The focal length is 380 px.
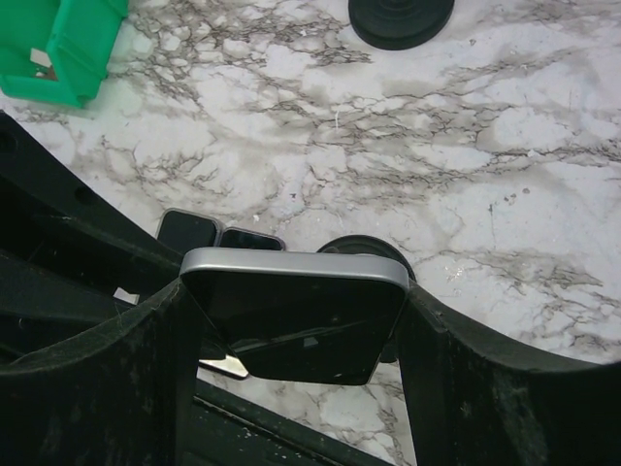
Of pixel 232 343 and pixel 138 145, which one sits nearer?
pixel 232 343

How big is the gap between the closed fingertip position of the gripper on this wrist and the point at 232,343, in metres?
0.041

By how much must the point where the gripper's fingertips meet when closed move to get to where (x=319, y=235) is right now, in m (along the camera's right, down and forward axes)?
(0.012, -0.020, 0.239)

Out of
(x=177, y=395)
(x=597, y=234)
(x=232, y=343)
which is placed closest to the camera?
(x=177, y=395)

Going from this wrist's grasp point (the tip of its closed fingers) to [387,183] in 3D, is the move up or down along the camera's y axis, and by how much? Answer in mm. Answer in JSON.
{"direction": "up", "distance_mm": 72}

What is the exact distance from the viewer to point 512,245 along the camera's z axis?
346 mm

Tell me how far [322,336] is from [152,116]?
1.364ft

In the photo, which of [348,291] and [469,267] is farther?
[469,267]

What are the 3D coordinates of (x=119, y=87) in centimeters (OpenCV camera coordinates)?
(-24.8, -18.9, 48.2)

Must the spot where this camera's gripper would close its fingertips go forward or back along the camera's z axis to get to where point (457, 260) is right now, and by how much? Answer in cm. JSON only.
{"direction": "forward", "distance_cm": 20.5}

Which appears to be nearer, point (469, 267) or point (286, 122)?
point (469, 267)

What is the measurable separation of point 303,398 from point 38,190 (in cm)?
29.4

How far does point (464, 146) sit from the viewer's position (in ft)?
1.221

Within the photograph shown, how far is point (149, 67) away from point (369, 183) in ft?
1.054

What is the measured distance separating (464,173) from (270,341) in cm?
28.7

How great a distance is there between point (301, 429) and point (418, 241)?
0.692ft

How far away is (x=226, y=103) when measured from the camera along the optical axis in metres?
0.442

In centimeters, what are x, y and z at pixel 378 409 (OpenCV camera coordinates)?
(6.0, 15.9, 34.6)

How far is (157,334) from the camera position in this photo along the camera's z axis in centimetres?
9.9

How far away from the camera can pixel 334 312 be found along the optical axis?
0.426 feet

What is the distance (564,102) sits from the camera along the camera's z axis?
1.178ft

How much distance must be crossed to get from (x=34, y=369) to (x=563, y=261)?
1.254 ft

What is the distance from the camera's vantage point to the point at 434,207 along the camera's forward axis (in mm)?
368

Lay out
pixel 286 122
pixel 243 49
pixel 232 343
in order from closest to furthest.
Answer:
pixel 232 343 < pixel 286 122 < pixel 243 49

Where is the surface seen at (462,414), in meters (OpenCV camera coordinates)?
(0.030, 0.036, 0.076)

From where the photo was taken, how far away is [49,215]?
0.153 meters

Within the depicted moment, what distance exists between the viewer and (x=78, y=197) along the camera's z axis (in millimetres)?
156
